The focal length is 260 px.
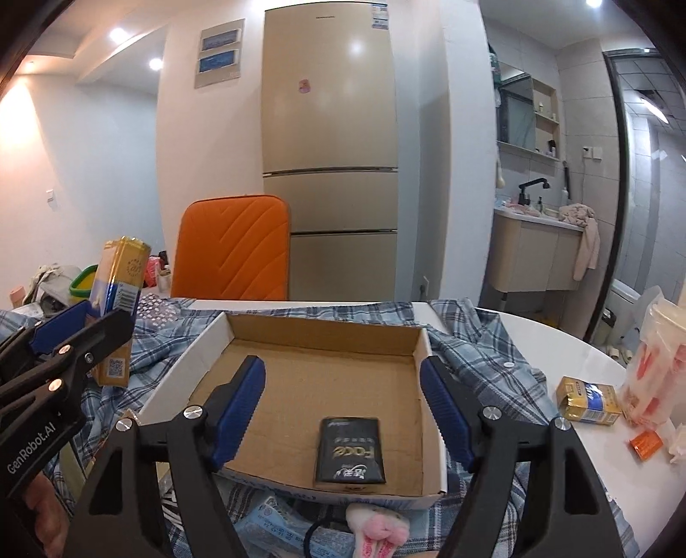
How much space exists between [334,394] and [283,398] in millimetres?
50

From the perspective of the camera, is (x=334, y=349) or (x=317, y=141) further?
(x=317, y=141)

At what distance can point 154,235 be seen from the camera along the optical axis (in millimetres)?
2593

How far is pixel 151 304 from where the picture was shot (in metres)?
0.363

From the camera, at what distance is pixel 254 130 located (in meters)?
1.250

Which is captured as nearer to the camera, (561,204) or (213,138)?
(213,138)

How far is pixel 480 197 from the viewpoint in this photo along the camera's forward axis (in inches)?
40.07

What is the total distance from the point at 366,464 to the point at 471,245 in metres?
1.167

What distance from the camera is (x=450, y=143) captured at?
93.9 cm

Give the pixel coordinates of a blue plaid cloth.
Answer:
(480, 344)

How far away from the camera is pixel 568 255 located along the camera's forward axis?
1.107 meters

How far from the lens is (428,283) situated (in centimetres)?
138.1

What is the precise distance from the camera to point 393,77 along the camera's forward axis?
76.0 cm

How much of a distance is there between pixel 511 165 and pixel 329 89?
127.1 cm

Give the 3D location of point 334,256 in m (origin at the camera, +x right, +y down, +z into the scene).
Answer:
(-0.033, -0.130, 1.053)

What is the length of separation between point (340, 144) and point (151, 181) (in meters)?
2.869

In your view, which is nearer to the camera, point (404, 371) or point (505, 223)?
point (404, 371)

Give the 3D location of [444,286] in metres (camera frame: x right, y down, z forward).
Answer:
(0.488, -0.014, 1.199)
